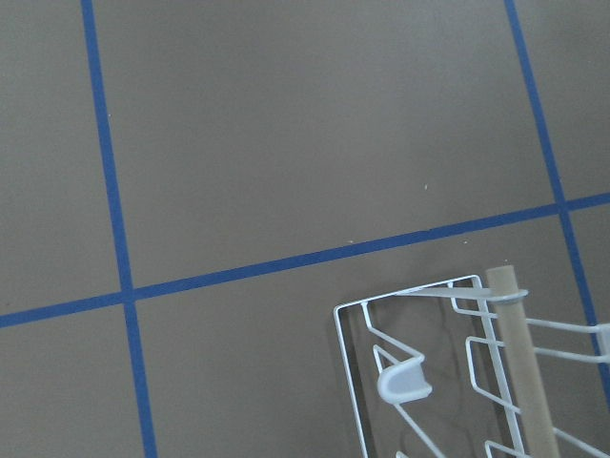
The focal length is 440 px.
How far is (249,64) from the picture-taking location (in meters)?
0.413

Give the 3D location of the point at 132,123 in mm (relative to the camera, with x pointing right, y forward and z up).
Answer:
(-156, 399, 97)

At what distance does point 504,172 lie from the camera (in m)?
0.419

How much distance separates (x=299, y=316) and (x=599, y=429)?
0.951 feet

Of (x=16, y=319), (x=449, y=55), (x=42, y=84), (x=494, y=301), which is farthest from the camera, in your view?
(x=449, y=55)

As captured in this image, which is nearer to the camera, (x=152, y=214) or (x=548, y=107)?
(x=152, y=214)

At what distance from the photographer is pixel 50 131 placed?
393mm

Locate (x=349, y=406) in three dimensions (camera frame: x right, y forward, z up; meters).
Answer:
(0.038, 0.382, -0.152)

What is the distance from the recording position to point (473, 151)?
1.375 feet

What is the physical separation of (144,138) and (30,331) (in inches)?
7.51

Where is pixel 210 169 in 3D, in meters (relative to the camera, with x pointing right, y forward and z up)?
(-0.086, 0.399, 0.056)

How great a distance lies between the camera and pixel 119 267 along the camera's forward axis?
0.384 metres

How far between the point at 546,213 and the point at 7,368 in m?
0.497

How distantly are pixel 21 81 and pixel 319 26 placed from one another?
277 millimetres

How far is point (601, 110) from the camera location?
434mm

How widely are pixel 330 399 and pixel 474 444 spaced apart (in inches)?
5.18

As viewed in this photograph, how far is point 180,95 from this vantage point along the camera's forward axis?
40.5 centimetres

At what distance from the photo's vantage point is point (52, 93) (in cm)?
39.7

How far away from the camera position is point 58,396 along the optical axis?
368 mm

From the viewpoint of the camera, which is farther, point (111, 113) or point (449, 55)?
point (449, 55)

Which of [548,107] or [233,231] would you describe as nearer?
[233,231]

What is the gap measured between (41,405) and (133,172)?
210 mm

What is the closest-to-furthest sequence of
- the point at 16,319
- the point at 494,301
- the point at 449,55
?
the point at 494,301
the point at 16,319
the point at 449,55
